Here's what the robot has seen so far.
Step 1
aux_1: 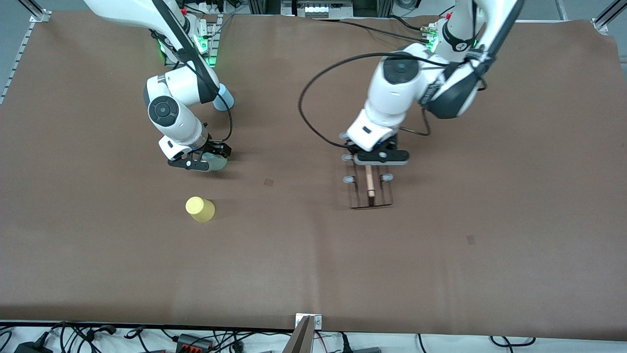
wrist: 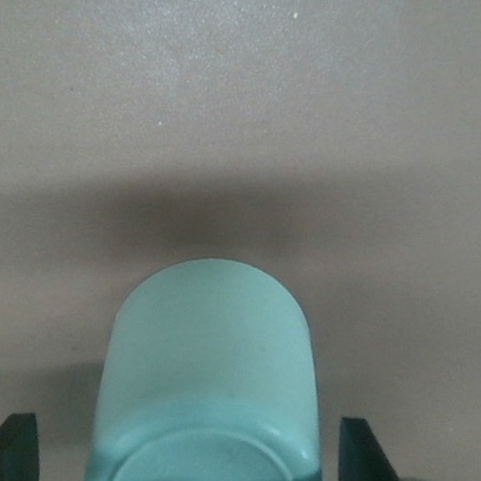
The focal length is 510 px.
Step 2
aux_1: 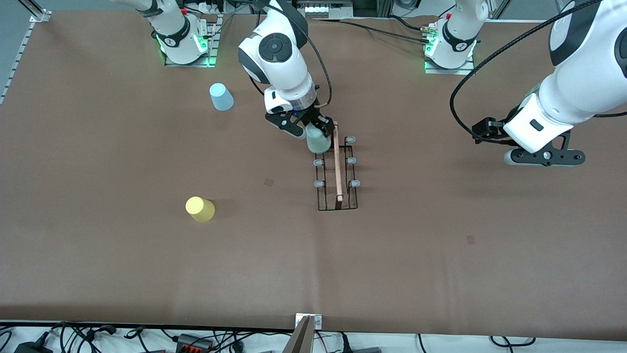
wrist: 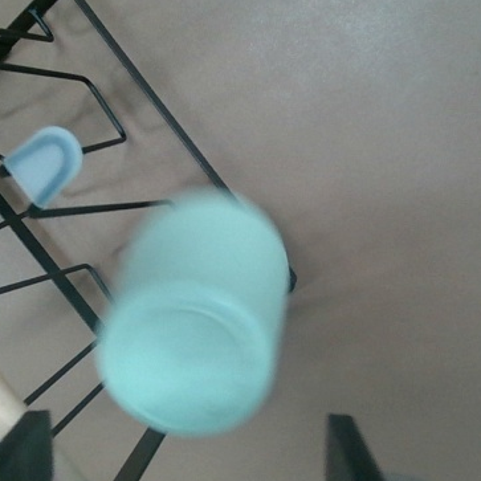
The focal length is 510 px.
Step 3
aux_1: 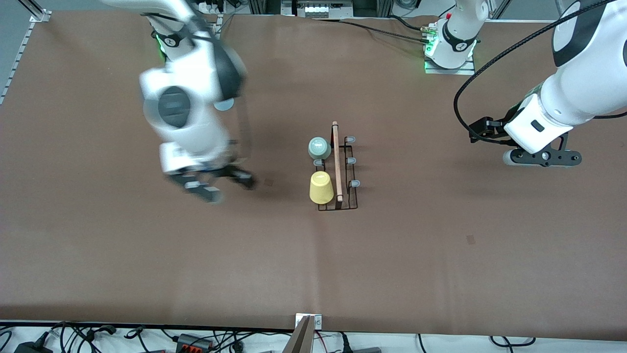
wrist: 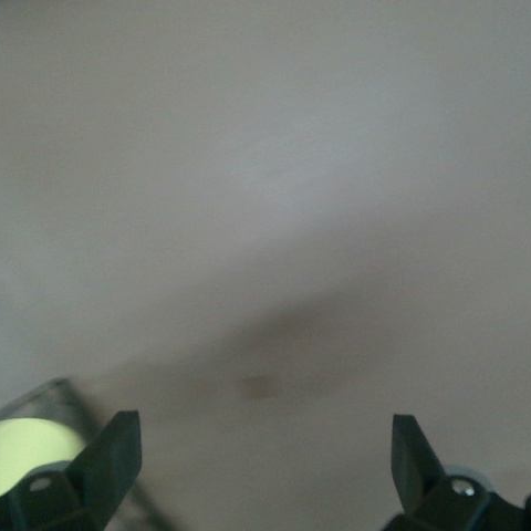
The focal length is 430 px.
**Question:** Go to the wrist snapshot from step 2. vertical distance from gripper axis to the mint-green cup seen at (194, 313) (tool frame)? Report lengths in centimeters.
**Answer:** 3.3 cm up in the tool frame.

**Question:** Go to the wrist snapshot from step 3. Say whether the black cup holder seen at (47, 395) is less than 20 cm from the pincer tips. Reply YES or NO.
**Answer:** NO

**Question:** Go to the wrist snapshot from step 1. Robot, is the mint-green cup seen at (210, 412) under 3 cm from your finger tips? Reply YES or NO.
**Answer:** NO

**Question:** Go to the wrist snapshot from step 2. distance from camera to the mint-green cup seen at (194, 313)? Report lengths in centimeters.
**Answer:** Roughly 18.2 cm.

